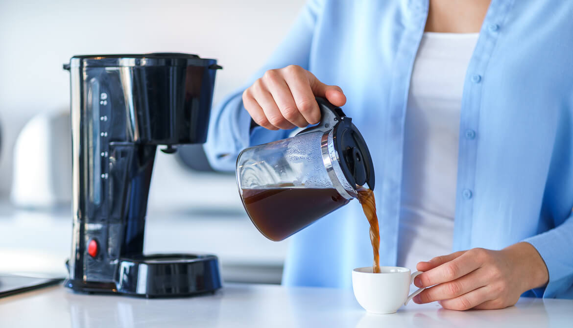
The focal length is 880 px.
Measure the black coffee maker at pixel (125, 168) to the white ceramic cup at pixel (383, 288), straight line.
35.9 cm
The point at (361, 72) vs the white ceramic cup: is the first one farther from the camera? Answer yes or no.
Yes
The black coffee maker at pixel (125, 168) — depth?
109.2 cm
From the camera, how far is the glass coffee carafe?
94.7 cm
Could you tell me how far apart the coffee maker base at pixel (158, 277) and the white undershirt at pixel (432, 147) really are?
41.6 cm
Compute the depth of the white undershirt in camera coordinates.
121.1 cm
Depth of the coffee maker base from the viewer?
106.0 cm
